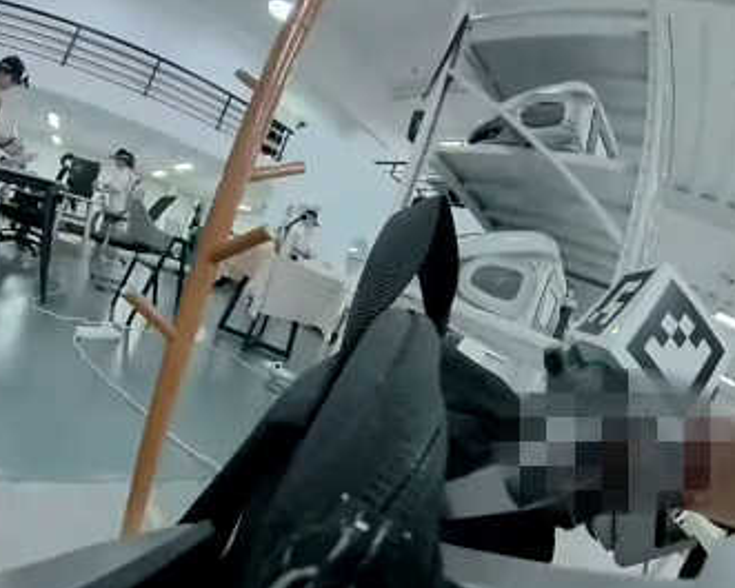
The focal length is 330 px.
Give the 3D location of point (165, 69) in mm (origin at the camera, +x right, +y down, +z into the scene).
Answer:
(-3042, -4013, 4623)

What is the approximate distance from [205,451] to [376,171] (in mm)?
6088

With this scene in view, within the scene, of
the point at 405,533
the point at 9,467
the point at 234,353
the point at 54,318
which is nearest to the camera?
the point at 405,533

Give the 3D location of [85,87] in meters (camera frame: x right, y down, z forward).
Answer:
(-4.009, -3.563, 3.763)

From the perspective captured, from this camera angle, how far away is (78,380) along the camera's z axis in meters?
0.888

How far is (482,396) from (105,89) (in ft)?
21.380

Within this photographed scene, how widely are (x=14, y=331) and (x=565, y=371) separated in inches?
70.32

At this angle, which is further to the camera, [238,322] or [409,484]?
[238,322]

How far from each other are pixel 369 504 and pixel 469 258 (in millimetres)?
873

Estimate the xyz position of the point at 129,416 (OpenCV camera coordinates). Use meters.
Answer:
(-0.773, 0.393, 0.864)

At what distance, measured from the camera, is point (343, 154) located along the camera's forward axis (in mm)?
6204

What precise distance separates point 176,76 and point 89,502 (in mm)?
6569

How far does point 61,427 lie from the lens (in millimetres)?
629

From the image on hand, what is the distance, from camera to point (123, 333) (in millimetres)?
1486

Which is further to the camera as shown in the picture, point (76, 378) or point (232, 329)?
point (232, 329)

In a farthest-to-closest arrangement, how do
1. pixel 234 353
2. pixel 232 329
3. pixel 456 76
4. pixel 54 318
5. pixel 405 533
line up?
pixel 232 329, pixel 234 353, pixel 54 318, pixel 456 76, pixel 405 533

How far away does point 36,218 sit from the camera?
2223 mm

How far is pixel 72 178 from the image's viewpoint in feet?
9.348

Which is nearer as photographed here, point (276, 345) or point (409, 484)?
point (409, 484)

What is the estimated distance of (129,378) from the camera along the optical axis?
1.097 metres

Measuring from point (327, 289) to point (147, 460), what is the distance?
2.034 meters

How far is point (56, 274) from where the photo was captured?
6.575ft

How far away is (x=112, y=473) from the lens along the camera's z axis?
59.6 centimetres
